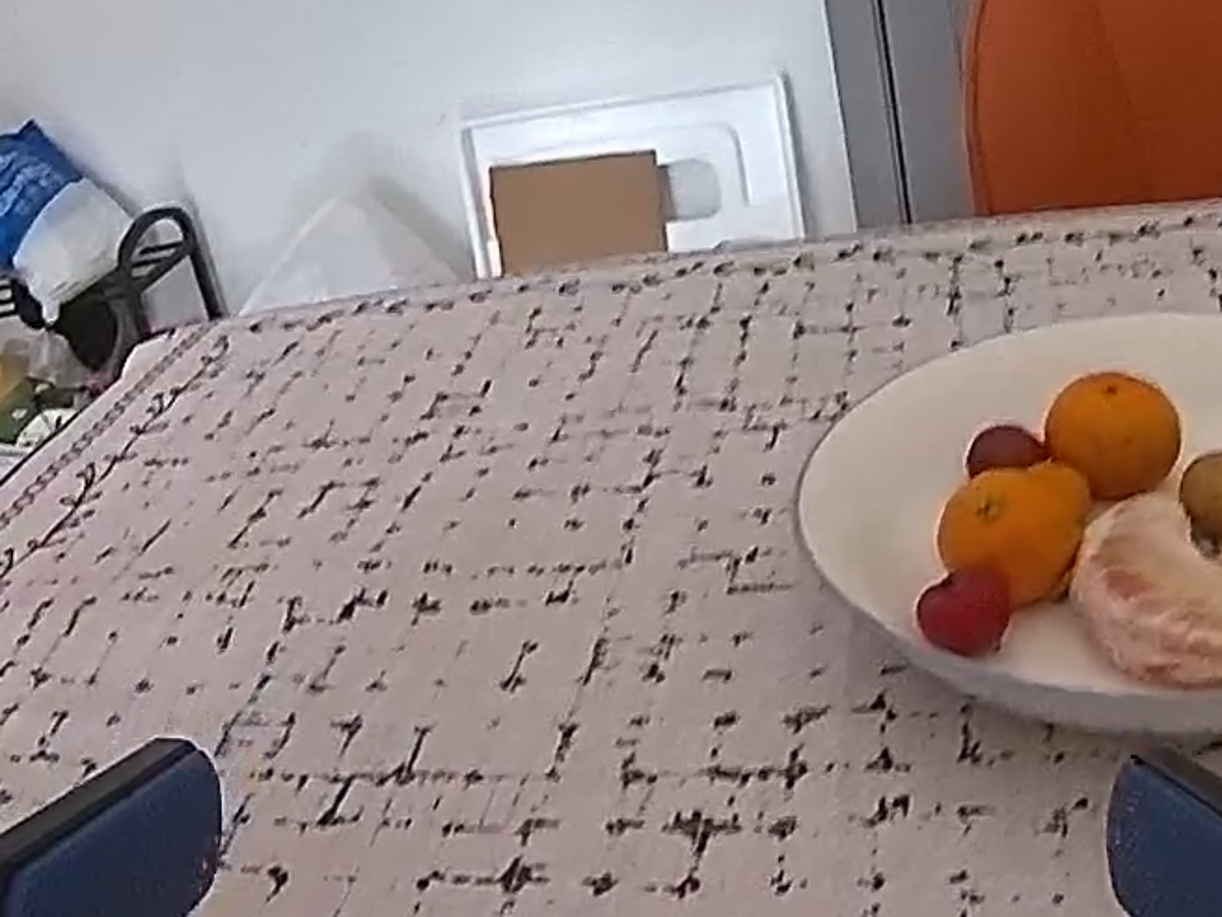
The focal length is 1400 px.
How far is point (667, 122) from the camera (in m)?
1.872
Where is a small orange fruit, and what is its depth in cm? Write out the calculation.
Pixel: (1118, 429)
Opposite edges: (1067, 386), (1166, 477)
Span in the image = √((1166 − 1067)² + (477 − 386)²) = 134 px
Real span ≈ 4.1 cm
Distance from the camera = focal length × real span / span in the image = 1400 × 4.1 / 134 = 42.8 cm
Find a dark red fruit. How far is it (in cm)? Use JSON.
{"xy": [964, 615], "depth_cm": 34.8}
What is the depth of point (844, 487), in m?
0.403
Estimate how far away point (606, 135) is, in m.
1.894
